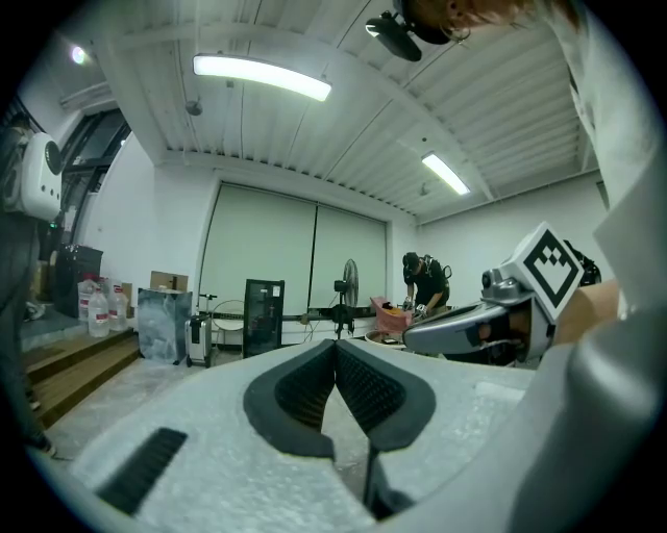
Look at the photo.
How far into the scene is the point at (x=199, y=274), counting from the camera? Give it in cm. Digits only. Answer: 189
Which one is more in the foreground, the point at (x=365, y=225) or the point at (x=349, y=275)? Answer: point at (x=349, y=275)
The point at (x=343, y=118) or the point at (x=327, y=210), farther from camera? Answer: point at (x=327, y=210)
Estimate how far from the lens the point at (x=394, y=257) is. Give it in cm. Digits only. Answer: 340
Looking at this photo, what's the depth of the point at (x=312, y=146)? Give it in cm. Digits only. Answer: 196
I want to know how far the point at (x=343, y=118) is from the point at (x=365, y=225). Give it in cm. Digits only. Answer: 222
